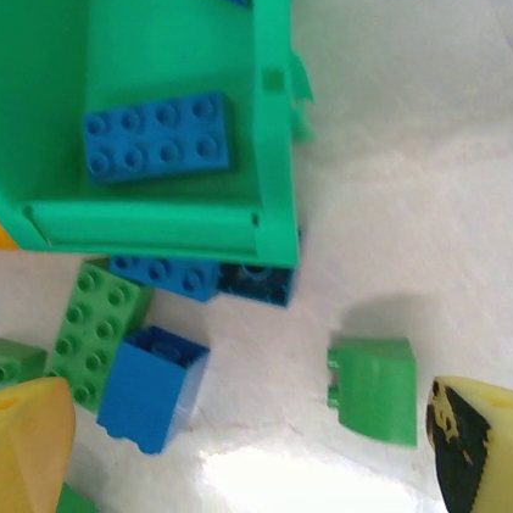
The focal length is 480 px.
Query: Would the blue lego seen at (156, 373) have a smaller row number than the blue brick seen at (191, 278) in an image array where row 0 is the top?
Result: no
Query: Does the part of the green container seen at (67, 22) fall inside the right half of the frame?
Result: no
